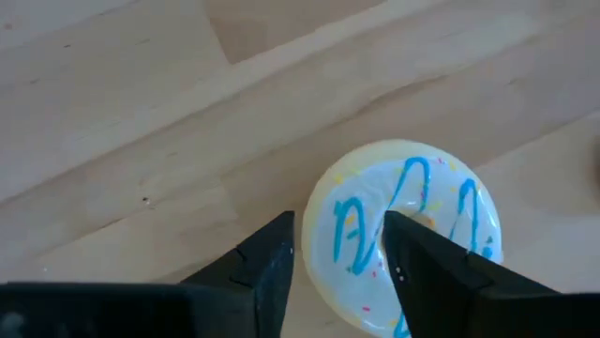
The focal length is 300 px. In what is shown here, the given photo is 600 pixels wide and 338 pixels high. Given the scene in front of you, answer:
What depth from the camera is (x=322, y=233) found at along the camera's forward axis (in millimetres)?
119

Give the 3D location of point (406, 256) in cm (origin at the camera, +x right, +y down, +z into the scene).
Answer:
(2.9, 2.4, 8.5)

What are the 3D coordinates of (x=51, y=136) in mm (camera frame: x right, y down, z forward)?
(-117, -17, 140)

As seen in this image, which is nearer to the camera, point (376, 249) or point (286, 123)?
point (376, 249)

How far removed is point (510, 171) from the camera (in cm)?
15.6

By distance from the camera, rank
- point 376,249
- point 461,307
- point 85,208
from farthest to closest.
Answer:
1. point 85,208
2. point 376,249
3. point 461,307

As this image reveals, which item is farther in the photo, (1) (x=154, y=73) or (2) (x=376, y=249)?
(1) (x=154, y=73)

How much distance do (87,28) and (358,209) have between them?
0.496 feet

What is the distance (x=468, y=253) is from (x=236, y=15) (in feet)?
0.47

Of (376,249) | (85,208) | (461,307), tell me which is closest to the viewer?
(461,307)

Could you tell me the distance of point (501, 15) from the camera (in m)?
0.16

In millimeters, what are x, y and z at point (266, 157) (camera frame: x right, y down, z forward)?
(-17, -7, 147)

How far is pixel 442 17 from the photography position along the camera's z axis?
156 millimetres

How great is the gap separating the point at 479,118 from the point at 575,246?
0.08 m

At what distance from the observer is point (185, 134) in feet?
0.47

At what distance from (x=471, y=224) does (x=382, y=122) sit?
0.06 meters

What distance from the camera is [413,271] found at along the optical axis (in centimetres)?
8.0

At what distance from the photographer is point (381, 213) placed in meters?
0.12

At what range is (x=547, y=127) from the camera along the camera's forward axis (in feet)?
0.52

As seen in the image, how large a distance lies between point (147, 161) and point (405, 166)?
11.6cm

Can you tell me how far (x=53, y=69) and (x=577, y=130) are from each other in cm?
26.5

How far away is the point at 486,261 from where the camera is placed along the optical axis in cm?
6.8
